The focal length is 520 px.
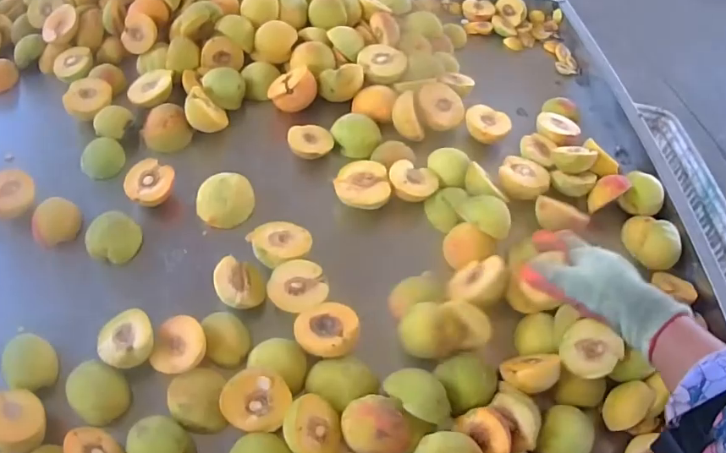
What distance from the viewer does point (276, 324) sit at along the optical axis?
0.498 m

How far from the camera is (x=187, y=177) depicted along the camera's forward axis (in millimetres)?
603

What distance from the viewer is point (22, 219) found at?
49.5 centimetres

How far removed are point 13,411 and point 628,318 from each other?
0.527m

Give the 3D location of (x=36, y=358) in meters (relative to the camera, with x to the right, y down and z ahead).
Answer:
(-0.295, 0.122, 0.388)

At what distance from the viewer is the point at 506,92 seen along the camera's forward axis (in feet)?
2.524

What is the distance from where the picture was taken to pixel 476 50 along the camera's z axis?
84.9 cm

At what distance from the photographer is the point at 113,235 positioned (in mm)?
492

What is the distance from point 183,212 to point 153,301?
0.120m

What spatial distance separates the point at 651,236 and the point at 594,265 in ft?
0.645

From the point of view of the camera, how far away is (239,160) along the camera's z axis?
627mm

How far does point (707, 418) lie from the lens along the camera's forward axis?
29.9cm

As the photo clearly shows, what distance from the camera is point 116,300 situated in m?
0.483

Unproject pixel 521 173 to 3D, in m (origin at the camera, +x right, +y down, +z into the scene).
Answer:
(0.191, -0.064, 0.606)

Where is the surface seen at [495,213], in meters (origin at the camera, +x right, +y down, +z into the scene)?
(0.135, -0.013, 0.520)
